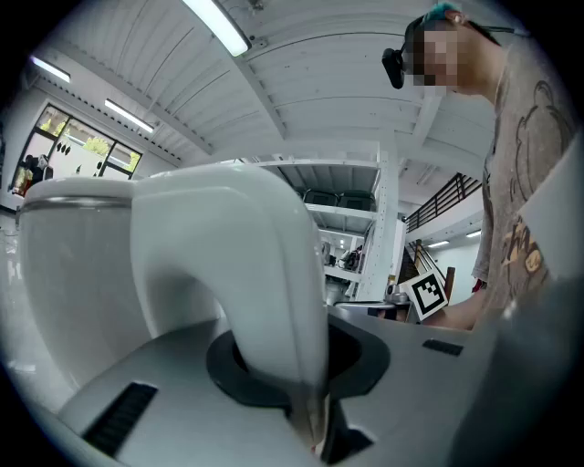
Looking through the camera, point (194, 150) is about 289 cm away.
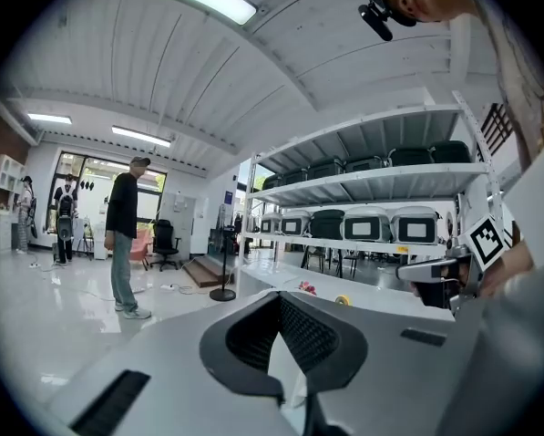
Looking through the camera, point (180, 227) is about 343 cm away.
